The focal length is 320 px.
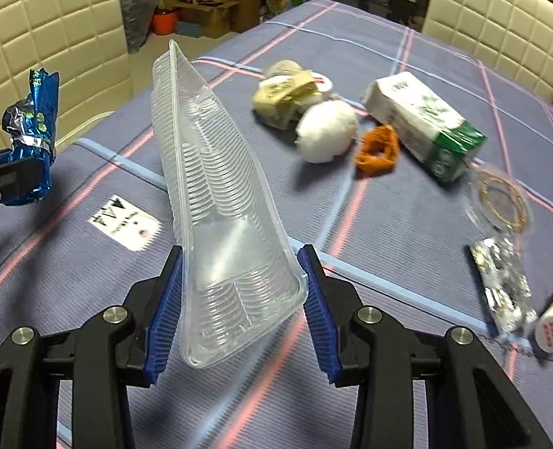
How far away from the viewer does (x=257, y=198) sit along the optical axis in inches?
6.16

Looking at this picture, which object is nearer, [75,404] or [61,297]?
[75,404]

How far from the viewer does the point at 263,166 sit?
8.67 inches

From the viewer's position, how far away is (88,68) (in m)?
0.48

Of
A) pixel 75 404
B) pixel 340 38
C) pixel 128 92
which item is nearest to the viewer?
pixel 75 404

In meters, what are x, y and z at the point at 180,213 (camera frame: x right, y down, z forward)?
(-0.044, -0.004, 0.141)

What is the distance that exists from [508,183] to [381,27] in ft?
1.19

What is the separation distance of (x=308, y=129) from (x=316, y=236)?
65 mm

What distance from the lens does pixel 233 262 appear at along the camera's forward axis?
0.14 meters

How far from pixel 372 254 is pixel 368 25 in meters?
0.44

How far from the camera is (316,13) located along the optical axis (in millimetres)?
449

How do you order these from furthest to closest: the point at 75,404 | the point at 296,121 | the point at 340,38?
the point at 340,38, the point at 296,121, the point at 75,404

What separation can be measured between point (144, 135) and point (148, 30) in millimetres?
2383

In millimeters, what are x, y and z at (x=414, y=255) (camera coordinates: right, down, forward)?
(90, 22, 193)

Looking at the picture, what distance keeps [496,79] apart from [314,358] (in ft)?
1.80

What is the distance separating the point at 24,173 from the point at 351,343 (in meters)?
0.16

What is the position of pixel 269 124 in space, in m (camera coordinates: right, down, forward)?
(-0.005, -0.078, 0.242)

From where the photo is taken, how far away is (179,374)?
0.442 feet

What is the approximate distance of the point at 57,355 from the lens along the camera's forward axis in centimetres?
6.2

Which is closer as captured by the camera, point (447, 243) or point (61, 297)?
point (61, 297)

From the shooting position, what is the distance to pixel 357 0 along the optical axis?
311.5 centimetres

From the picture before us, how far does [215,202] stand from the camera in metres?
0.15

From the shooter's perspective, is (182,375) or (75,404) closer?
(75,404)
